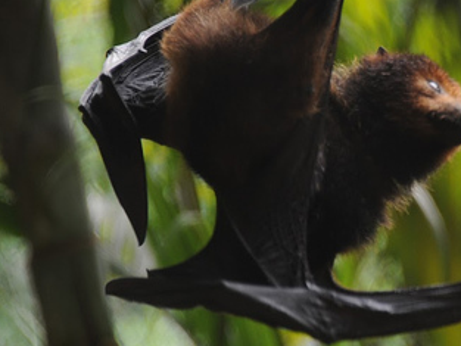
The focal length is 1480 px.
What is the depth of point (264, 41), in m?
0.65
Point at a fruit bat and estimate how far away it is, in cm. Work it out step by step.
Position in the image: (280, 153)
Edge pixels: (183, 12), (413, 330)
Span in the image = sqrt((413 - 183)^2 + (330 - 12)^2) = 392 px
True span: about 19.0 cm
Distance = focal length * true span / span in the image = 1480 * 19.0 / 392 = 71.7 cm
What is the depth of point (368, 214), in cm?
79.4
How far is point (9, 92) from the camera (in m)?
0.91
